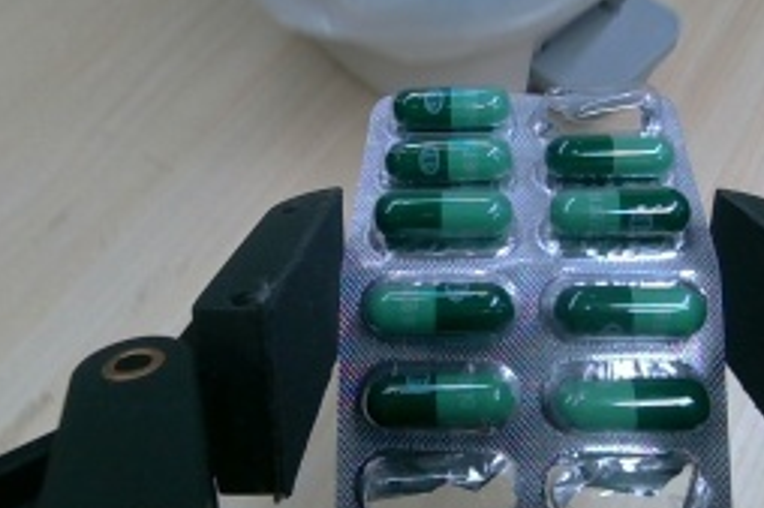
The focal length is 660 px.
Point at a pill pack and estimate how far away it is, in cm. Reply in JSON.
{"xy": [533, 401], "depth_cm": 8.2}
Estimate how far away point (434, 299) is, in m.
0.08
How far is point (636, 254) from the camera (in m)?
0.09
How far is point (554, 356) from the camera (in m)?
0.08
